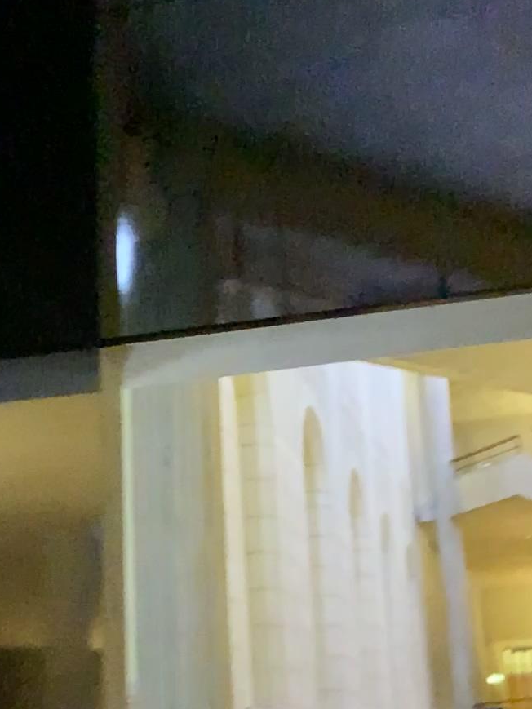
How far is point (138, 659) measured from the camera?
2.83 meters

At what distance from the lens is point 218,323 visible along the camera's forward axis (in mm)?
2998

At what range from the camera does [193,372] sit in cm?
301

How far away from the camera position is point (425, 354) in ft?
10.1

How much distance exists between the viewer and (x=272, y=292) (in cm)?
306

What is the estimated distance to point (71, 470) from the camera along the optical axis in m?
2.52

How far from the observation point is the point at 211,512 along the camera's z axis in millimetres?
2999

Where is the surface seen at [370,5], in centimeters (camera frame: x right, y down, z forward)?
(14, -47, 179)

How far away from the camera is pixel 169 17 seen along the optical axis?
1830mm

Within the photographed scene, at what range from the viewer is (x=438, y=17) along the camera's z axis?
5.96 feet
